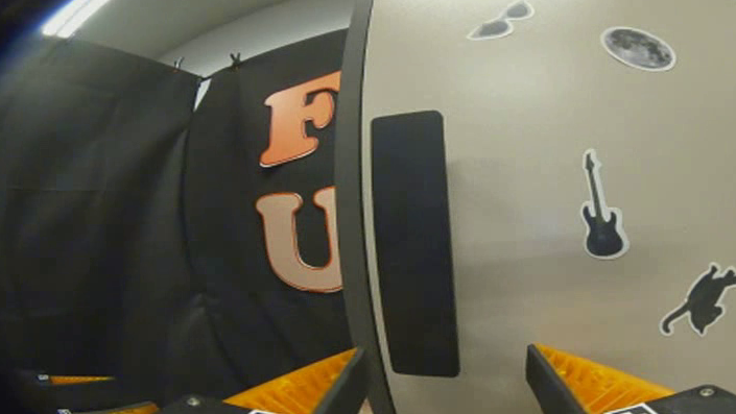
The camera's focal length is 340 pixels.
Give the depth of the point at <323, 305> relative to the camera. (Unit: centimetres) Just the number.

87.9

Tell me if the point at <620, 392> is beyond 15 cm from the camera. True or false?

false

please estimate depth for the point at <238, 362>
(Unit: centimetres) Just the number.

84.4

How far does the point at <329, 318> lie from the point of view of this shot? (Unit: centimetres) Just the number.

87.6

